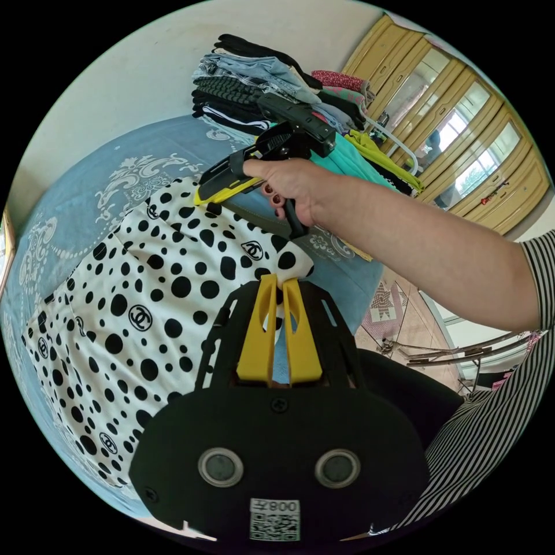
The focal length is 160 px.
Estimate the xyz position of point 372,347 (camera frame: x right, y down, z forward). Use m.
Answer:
(0.758, 0.532, 1.144)

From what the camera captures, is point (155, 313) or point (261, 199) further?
point (261, 199)

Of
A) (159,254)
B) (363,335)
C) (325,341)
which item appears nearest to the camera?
(325,341)

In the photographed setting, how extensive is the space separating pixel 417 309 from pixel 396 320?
0.54 metres

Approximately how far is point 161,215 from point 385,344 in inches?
65.22

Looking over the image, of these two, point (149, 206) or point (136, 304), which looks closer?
point (136, 304)

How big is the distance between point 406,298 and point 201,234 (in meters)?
1.99

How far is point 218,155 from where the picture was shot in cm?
41.2

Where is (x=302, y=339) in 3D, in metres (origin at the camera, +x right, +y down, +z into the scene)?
(0.011, 0.028, 0.077)

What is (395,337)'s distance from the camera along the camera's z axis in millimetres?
1254

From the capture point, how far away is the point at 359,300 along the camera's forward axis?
0.36m

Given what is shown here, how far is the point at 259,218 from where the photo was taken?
36.1 centimetres

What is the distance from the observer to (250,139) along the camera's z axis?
46.4 cm

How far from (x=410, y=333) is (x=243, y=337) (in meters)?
1.96

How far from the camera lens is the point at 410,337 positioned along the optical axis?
1325 mm

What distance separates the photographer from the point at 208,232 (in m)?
0.28

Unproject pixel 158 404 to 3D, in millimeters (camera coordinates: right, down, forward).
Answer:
(-204, 203, 174)

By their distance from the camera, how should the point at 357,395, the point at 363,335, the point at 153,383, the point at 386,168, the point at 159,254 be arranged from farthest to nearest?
the point at 363,335 → the point at 386,168 → the point at 159,254 → the point at 153,383 → the point at 357,395

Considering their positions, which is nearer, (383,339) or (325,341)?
(325,341)

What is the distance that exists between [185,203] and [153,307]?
9.08 inches

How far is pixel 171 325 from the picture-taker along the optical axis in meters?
0.23

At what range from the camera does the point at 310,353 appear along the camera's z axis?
0.07 meters

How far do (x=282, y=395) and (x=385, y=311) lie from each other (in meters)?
1.59
